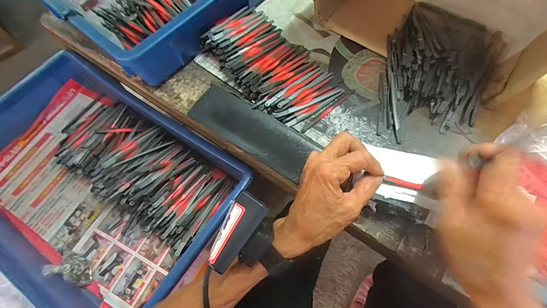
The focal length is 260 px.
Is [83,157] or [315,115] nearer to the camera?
[315,115]

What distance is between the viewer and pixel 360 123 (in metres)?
0.352

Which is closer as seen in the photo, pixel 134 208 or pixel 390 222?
pixel 390 222

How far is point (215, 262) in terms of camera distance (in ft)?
0.730

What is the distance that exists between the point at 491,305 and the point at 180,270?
0.301 metres

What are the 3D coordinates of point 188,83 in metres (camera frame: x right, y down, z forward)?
(-0.124, -0.103, 0.381)

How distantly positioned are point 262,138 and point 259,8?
24.1cm

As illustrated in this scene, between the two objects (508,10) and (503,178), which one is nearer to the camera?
(503,178)

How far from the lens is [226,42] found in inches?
14.59

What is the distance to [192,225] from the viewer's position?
0.376 m

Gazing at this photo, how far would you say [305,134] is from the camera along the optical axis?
1.126ft

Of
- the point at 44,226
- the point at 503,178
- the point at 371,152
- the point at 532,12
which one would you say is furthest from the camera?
the point at 44,226

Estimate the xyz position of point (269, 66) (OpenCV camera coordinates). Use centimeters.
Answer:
(-0.6, -12.3, 36.6)

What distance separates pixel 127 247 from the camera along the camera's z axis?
39.3 cm

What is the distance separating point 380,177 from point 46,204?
0.499 m

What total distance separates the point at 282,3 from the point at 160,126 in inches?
11.64

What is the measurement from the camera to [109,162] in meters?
0.392

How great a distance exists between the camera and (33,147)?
0.449 meters

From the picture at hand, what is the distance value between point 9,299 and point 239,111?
0.534 m

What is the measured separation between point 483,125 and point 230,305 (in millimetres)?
385

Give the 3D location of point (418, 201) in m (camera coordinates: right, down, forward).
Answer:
(0.146, 0.048, 0.263)

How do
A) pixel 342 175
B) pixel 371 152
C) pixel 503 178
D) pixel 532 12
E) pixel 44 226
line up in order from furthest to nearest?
pixel 44 226, pixel 532 12, pixel 371 152, pixel 342 175, pixel 503 178

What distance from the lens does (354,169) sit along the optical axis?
0.236 meters
